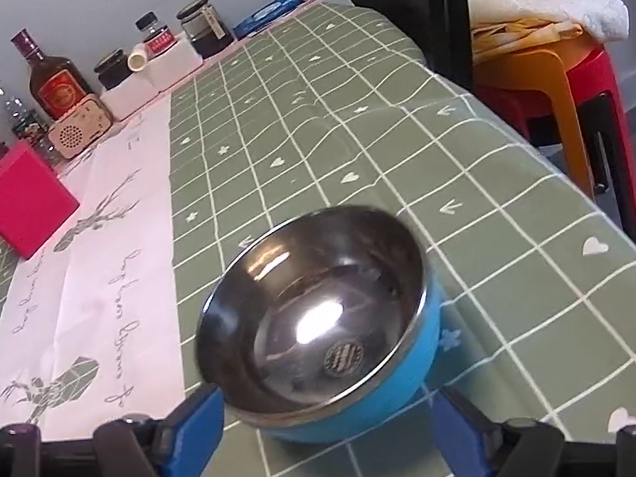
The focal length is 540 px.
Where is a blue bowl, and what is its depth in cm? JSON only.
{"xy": [319, 330], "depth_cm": 27.8}
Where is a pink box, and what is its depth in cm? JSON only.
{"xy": [18, 196], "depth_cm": 63.4}
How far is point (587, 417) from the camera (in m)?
0.218
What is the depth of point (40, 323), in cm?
52.5
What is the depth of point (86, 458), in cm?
8.2
